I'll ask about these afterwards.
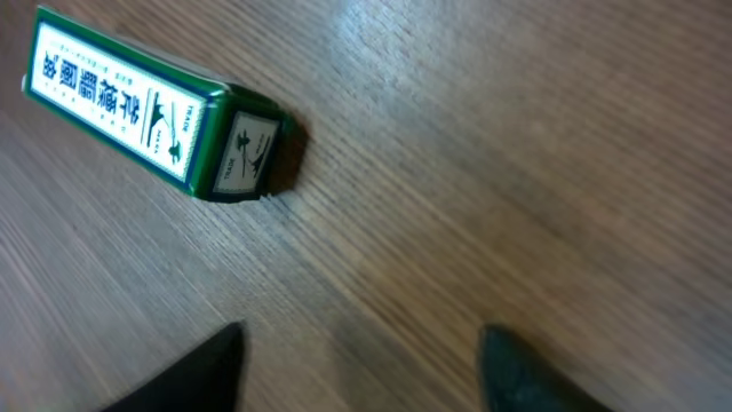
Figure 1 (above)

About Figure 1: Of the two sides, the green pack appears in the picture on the left.
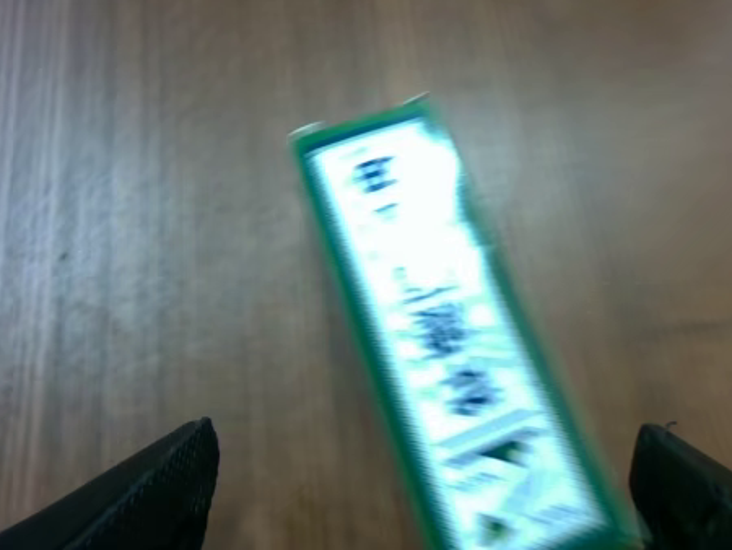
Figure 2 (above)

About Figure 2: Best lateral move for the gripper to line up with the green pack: right.
